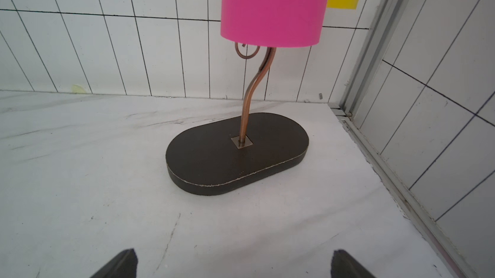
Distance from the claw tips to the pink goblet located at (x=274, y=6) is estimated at 14.5 centimeters.
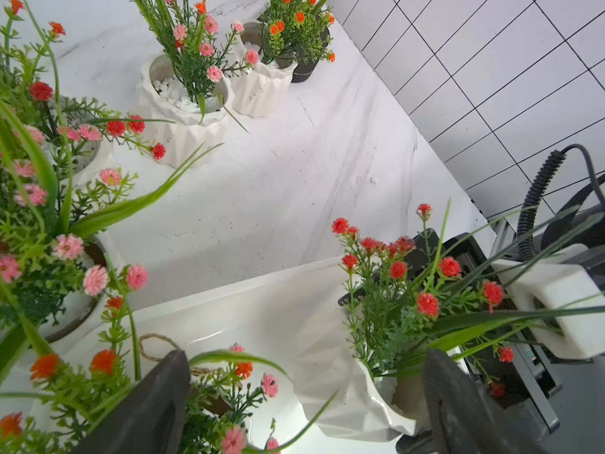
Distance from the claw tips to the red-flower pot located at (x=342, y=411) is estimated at 12.1 centimeters.
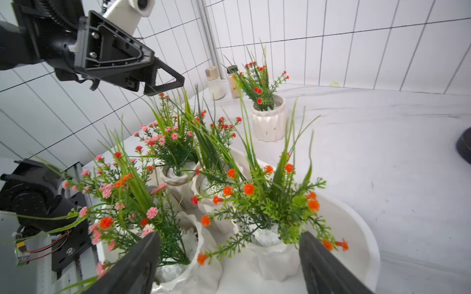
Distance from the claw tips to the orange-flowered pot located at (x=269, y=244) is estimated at 10.6 centimeters.
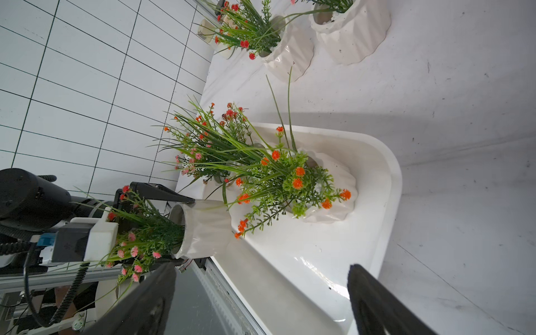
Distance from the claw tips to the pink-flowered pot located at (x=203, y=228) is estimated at 22.1 centimeters.
